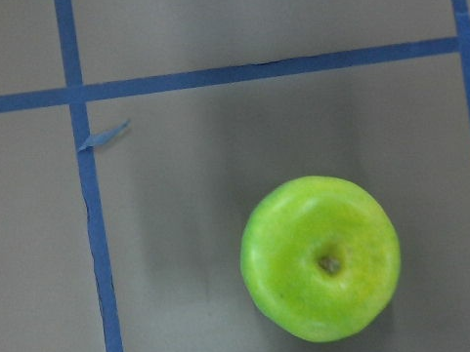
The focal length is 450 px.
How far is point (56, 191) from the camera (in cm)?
26.4
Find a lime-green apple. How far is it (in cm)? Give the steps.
Location: (320, 247)
Endpoints: (262, 200), (377, 314)
Size in the image = sqrt((377 - 262)^2 + (314 - 200)^2) = 162 px
Real size: about 7.9 cm
Distance = focal length * real size / size in the image = 450 * 7.9 / 162 = 21.9 cm
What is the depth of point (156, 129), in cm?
26.8
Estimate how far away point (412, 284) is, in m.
0.275
